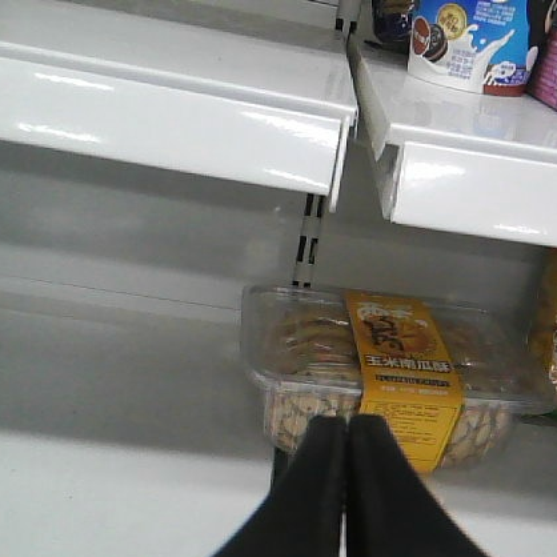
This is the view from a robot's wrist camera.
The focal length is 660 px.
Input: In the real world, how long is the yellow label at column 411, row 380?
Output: Around 15.1cm.
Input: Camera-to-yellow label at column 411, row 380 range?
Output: Around 46.9cm.
